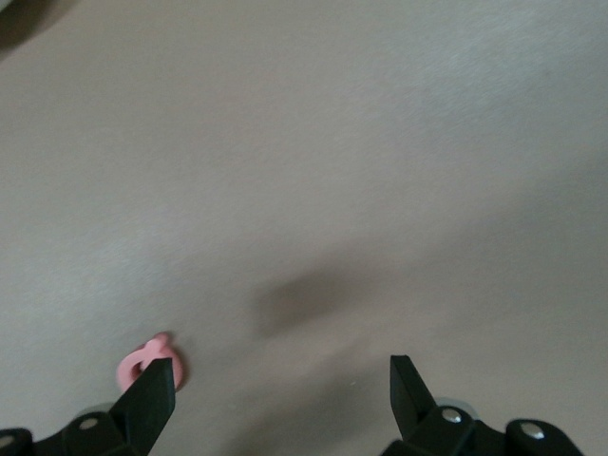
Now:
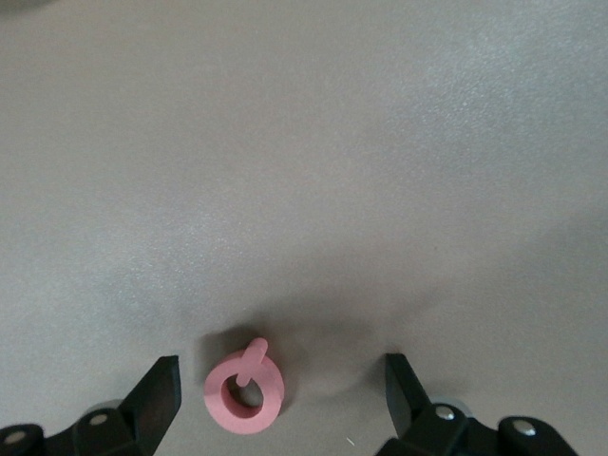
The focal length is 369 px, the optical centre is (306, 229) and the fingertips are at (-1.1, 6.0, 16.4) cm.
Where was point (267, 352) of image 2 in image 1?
[167, 343]
